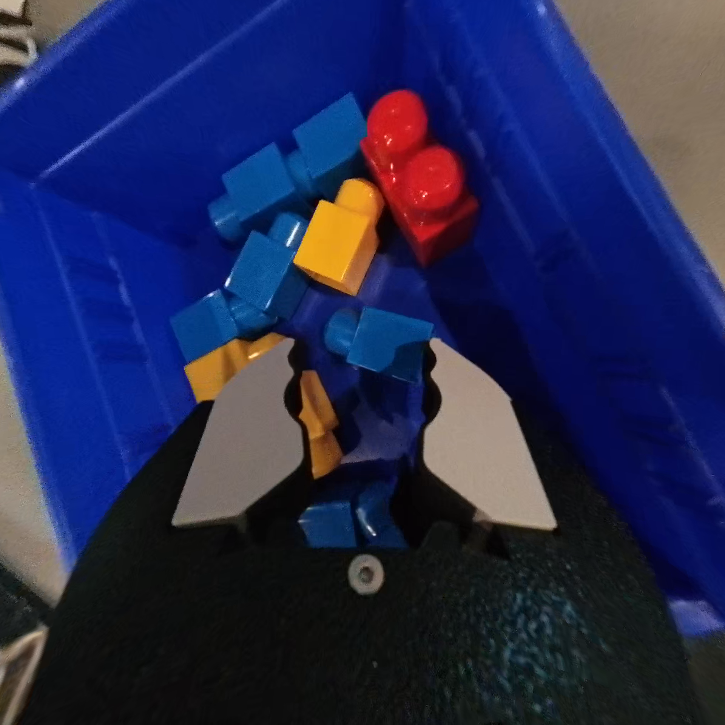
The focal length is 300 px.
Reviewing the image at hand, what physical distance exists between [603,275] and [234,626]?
0.126 meters

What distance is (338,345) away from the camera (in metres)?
0.154

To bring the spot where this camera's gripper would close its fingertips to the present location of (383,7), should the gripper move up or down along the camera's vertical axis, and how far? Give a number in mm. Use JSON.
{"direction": "up", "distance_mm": 148}

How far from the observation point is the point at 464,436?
8.0 centimetres

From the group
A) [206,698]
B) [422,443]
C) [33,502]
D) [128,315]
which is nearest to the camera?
[206,698]

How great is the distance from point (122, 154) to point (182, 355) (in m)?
0.105

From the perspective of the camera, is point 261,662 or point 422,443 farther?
point 422,443

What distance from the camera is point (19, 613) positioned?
0.634 feet

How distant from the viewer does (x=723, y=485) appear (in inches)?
3.47

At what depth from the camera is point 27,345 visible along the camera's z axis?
119 millimetres

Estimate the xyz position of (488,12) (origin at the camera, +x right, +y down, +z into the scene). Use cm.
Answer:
(3.9, -11.0, 9.5)

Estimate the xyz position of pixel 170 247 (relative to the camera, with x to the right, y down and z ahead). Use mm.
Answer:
(-132, -79, 210)

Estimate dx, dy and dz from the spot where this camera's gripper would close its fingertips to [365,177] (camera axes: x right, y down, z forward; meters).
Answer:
(0.001, -0.100, 0.035)

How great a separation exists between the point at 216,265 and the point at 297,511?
19.0 centimetres

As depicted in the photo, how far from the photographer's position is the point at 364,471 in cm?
18.5

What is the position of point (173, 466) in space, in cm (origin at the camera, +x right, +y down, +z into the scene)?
(-4.4, 2.4, 7.1)

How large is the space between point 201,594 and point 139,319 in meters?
0.168

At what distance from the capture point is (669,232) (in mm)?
72

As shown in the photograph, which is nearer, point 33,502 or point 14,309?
point 14,309

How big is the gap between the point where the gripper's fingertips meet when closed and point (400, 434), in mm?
68

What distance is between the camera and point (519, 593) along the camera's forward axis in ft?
0.156

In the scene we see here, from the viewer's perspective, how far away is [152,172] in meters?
0.163

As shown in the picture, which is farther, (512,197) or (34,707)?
(512,197)

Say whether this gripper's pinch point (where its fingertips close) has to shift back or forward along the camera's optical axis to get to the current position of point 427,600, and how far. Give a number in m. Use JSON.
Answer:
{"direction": "back", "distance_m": 0.097}

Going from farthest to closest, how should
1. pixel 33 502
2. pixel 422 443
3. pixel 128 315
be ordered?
1. pixel 33 502
2. pixel 128 315
3. pixel 422 443

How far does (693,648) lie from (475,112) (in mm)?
270

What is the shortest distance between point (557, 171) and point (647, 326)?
0.179ft
